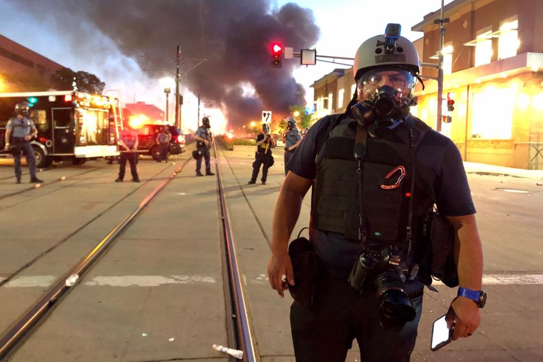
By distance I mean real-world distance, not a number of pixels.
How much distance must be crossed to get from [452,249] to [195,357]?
6.32 feet

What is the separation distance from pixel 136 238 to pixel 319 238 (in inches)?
187

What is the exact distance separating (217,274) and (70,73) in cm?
6216

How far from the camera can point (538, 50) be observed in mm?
21547

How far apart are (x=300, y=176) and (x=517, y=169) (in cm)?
2277

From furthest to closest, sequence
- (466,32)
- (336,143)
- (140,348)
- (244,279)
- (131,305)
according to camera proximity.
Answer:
(466,32), (244,279), (131,305), (140,348), (336,143)

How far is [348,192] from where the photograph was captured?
1683 millimetres

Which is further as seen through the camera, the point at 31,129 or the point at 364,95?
the point at 31,129

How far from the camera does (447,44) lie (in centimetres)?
2916

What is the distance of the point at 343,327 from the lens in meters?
1.75

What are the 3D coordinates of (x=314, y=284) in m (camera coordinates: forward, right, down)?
(1.71, 0.16, 0.39)

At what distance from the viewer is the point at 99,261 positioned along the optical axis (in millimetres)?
4961

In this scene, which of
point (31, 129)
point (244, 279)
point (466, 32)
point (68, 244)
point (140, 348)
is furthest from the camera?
point (466, 32)

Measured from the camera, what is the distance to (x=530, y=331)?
3521 millimetres

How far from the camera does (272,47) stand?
1894 centimetres

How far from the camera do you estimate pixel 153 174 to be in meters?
14.9

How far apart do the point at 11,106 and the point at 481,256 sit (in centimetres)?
1876

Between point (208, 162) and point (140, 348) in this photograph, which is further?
point (208, 162)

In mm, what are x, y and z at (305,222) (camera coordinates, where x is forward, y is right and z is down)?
(7582, 569, 702)

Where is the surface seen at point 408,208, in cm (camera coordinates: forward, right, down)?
(164, 50, 10)

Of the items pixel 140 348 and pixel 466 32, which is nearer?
pixel 140 348

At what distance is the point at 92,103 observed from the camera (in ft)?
58.1

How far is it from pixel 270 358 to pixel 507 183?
15.0 meters
